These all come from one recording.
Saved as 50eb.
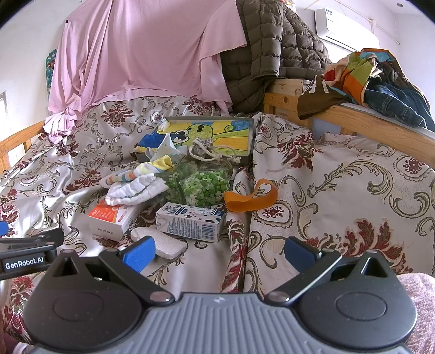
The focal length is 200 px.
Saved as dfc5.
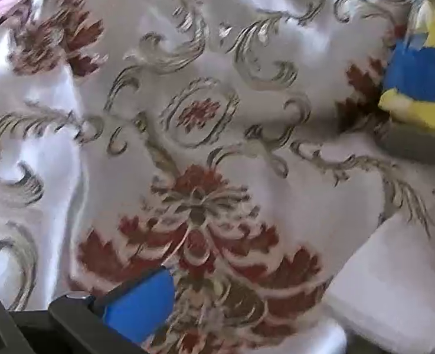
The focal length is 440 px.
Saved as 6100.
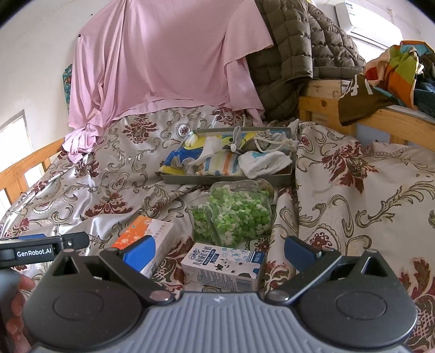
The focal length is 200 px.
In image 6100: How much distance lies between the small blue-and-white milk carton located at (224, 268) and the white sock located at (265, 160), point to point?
Around 26.0 cm

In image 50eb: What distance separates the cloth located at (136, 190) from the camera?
Around 35.1 cm

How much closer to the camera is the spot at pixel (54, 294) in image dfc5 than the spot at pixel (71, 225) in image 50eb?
10.1 cm

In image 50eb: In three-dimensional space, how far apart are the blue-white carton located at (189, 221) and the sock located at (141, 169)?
Around 14.1 cm

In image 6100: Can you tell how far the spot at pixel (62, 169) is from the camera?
Around 56.6 cm

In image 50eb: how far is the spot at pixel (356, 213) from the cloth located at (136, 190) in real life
Around 38.0 cm

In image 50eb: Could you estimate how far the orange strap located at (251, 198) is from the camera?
Around 35.1 cm

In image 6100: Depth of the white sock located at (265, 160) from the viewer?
Around 42.9 cm

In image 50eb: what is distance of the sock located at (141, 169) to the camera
Around 36.3 cm

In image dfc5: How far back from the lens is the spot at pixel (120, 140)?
Around 34.8 cm

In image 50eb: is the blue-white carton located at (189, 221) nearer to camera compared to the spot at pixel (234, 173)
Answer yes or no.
Yes

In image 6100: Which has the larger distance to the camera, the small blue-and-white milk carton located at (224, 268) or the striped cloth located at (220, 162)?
The striped cloth

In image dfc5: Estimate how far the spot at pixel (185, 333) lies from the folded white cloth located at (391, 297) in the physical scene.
Around 10.6 cm

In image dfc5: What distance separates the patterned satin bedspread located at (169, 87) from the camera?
Around 38.8 cm

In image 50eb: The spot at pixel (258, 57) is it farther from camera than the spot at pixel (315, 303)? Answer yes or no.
Yes

